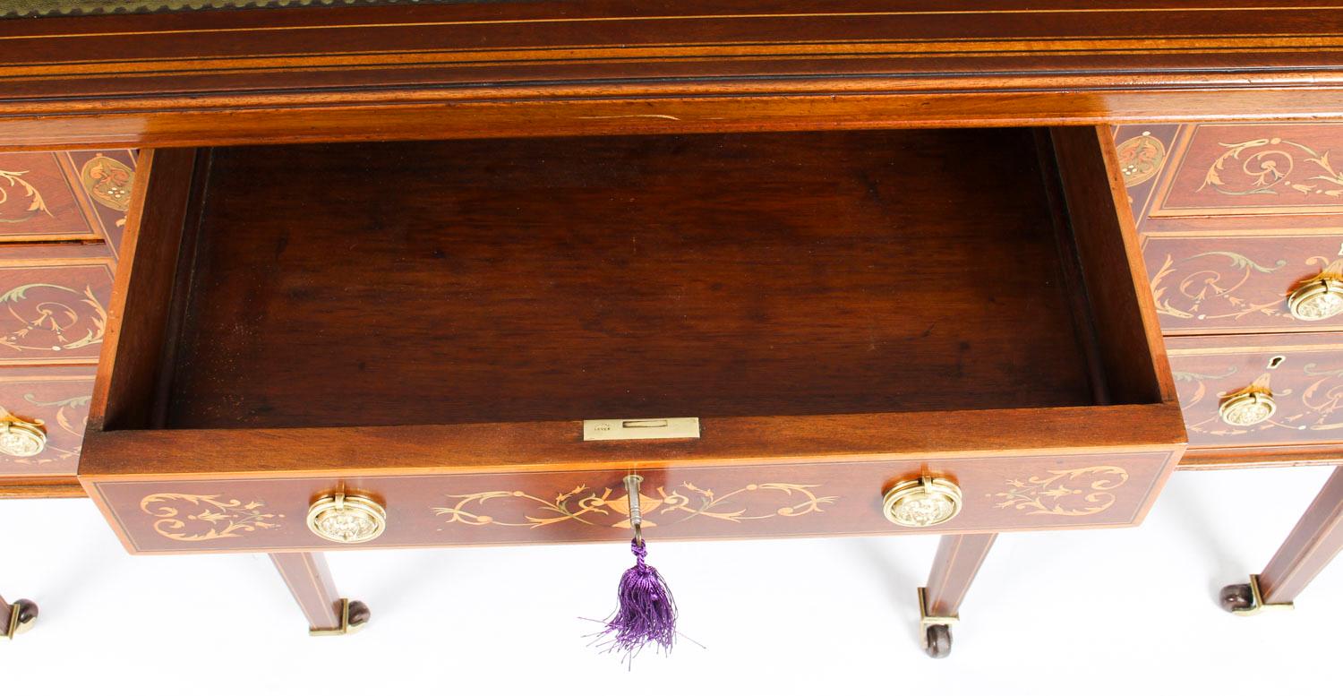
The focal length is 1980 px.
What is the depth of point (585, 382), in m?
1.160
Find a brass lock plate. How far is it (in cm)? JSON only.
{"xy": [641, 429], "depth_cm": 104.5}
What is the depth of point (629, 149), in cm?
129.1
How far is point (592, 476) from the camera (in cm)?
105.9
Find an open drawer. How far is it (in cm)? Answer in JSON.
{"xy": [628, 330], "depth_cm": 118.4}
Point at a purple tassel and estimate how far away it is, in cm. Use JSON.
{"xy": [641, 609], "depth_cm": 112.1}
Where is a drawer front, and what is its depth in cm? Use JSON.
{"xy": [609, 508], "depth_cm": 109.1}
